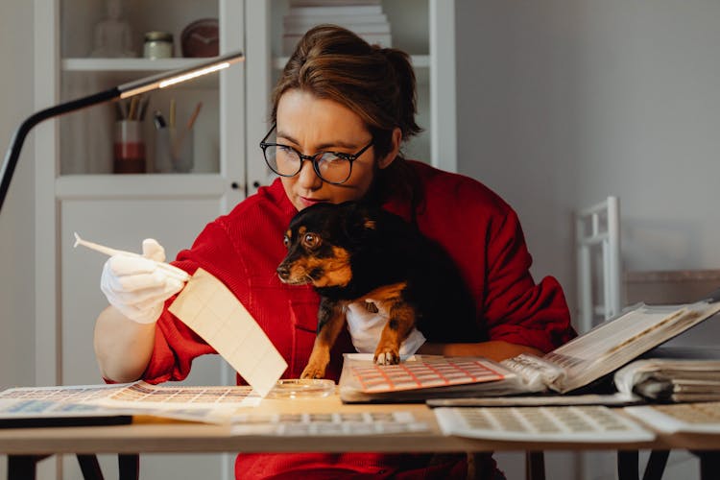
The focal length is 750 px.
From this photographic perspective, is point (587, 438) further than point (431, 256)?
No

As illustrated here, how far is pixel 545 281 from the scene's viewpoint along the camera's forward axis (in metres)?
1.34

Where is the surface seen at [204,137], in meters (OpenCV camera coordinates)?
(-0.46, -0.30, 2.21)

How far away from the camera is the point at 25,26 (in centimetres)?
218

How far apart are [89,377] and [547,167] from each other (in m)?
1.59

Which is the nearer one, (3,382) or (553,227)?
(3,382)

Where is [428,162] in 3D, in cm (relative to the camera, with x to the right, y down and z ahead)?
(20, -23, 218)

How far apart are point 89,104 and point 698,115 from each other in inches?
88.7

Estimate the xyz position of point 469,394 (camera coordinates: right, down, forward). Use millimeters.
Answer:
(119, 167, 808)

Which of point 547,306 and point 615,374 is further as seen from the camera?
point 547,306

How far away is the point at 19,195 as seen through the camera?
217 cm

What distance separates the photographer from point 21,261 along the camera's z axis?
2.15 meters

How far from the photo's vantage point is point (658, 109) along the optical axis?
2.53 metres

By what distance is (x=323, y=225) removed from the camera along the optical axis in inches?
44.4

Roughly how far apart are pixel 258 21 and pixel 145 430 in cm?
166

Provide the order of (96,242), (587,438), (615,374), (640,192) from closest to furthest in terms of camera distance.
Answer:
1. (587,438)
2. (615,374)
3. (96,242)
4. (640,192)

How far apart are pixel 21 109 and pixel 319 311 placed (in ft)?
4.72

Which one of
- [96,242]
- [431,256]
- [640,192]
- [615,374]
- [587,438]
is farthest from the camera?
[640,192]

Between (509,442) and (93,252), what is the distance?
176 centimetres

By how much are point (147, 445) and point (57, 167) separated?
5.60 ft

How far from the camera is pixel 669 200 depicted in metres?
2.51

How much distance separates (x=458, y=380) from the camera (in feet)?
2.65

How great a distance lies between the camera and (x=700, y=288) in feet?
7.55
